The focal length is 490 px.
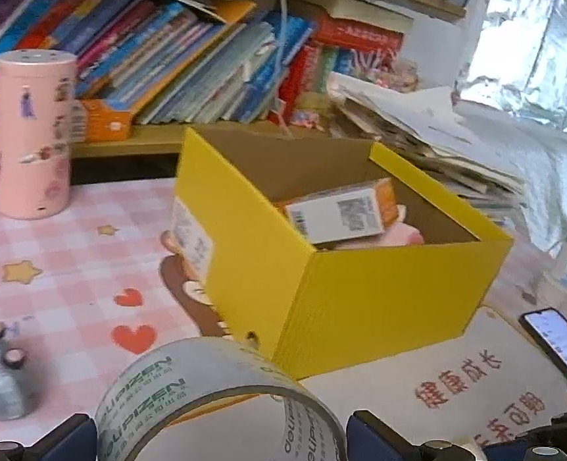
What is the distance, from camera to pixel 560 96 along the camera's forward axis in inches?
73.48

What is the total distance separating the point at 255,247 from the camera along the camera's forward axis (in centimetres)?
35.1

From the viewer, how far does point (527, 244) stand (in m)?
0.797

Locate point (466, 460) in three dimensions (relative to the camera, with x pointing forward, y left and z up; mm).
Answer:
(90, -40, -46)

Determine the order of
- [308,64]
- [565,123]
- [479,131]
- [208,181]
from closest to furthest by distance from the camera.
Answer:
[208,181] < [308,64] < [479,131] < [565,123]

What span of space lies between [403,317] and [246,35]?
1.589 feet

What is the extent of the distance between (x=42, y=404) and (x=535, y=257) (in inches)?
29.96

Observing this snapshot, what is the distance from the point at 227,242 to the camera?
0.386 meters

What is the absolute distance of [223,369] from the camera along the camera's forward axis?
133 mm

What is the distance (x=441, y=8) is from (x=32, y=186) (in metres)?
0.735

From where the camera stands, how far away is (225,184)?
15.14 inches

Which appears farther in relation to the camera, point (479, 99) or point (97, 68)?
point (479, 99)

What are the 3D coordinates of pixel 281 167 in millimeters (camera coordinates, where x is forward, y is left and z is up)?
(520, 2, 67)

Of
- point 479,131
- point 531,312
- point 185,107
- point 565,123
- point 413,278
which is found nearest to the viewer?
point 413,278

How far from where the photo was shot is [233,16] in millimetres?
645

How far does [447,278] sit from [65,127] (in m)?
0.380

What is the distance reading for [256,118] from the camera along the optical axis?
31.17 inches

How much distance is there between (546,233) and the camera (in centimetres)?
149.6

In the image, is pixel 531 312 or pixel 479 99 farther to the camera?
pixel 479 99

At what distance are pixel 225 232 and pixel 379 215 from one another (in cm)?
13.5

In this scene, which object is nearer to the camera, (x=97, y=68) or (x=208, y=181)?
(x=208, y=181)

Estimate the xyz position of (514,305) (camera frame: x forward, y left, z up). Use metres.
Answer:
(0.579, -0.299, -0.087)

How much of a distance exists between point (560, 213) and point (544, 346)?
1.290m
